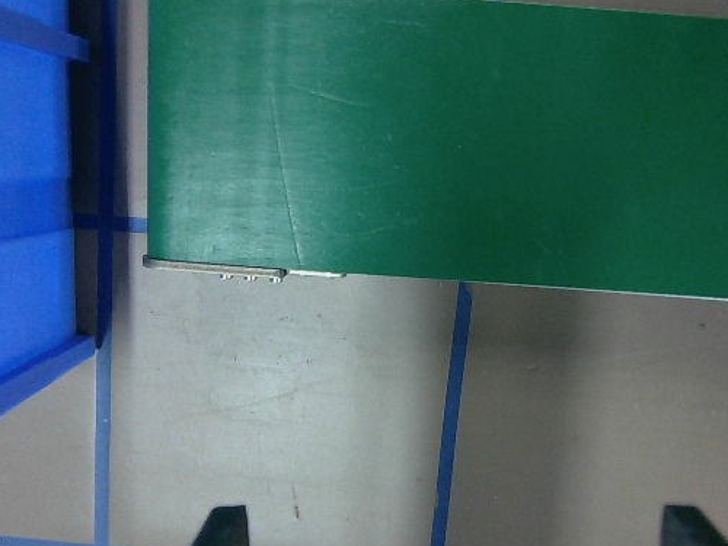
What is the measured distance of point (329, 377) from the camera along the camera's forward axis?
18.23 inches

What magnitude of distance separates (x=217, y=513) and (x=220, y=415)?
341 millimetres

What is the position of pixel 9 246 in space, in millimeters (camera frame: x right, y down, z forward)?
(-192, -14, 379)

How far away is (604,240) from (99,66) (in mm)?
327

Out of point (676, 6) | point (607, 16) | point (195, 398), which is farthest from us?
point (195, 398)

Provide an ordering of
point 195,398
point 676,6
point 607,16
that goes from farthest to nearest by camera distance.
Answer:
point 195,398 > point 676,6 > point 607,16

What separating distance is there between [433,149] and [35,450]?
1.149ft

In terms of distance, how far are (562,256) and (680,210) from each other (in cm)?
6.9

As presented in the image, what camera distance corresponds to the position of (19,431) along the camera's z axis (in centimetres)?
48.5

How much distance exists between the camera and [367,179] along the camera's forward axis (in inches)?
14.54

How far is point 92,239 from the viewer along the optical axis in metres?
0.46

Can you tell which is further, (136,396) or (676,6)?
(136,396)

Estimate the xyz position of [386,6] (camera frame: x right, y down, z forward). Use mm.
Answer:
(12, -139, 353)

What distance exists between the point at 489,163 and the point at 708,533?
0.26 metres

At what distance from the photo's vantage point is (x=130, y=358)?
470mm

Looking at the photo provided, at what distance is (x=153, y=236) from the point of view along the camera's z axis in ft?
1.25

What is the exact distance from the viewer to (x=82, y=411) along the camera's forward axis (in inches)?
18.87

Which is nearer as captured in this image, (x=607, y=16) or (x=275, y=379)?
(x=607, y=16)

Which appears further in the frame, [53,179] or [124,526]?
[124,526]

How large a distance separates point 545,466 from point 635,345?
0.10 metres

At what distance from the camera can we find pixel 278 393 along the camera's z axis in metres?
0.47

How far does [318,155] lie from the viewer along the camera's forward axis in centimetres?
36.9

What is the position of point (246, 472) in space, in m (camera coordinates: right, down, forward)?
(-0.082, 0.140, 0.479)
